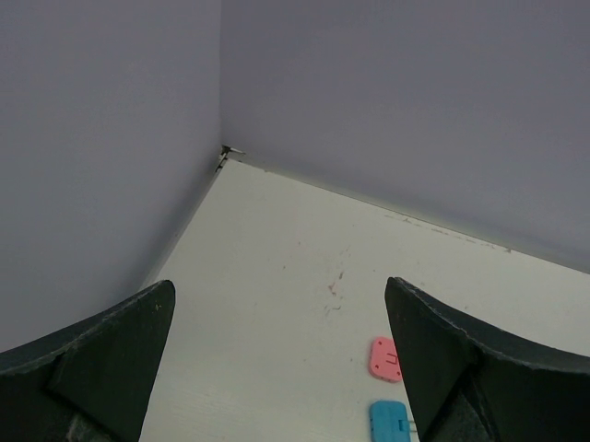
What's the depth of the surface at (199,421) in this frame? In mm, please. Roughly 502 mm.
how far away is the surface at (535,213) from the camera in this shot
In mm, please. I'd say 731 mm.
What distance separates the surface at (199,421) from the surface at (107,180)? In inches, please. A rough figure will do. roughly 14 in
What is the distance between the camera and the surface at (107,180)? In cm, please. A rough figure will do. 45 cm from the camera.
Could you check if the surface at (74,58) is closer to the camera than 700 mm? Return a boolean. true
